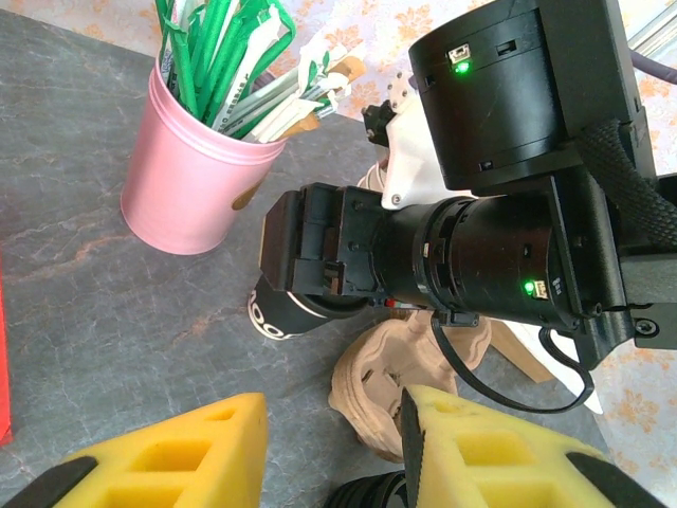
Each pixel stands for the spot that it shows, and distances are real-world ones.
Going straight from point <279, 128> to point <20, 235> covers 227 mm.
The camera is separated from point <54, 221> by 344 mm.
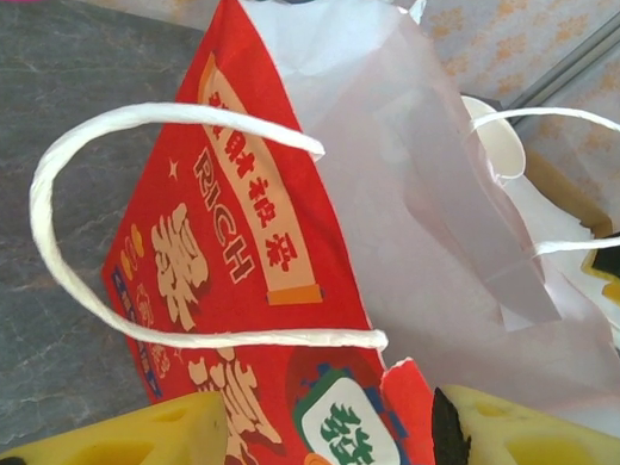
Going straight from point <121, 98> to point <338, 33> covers 303 mm.
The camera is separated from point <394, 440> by 142 mm.
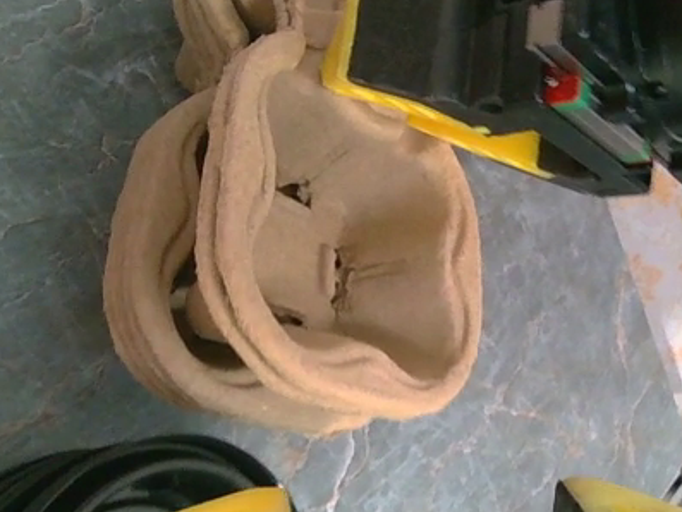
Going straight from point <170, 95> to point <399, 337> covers 137 mm.
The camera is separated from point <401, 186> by 233 mm.
